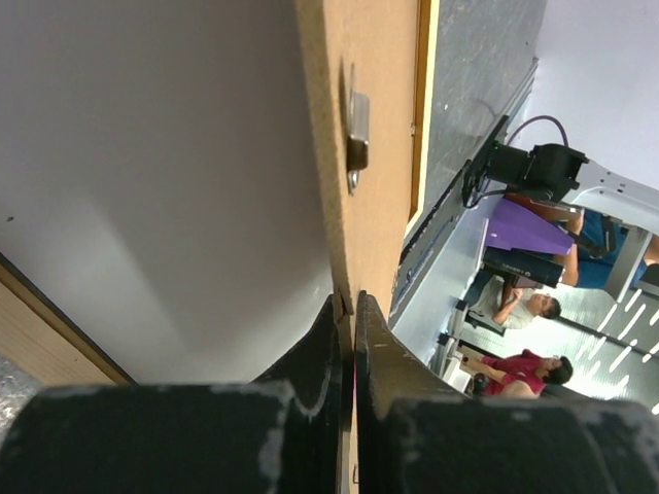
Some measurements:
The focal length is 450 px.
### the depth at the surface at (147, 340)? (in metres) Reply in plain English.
0.22 m.

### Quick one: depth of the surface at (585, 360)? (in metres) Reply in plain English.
Maybe 4.15 m.

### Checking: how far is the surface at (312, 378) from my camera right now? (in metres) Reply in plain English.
Maybe 0.08 m.

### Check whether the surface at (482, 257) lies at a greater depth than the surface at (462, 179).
yes

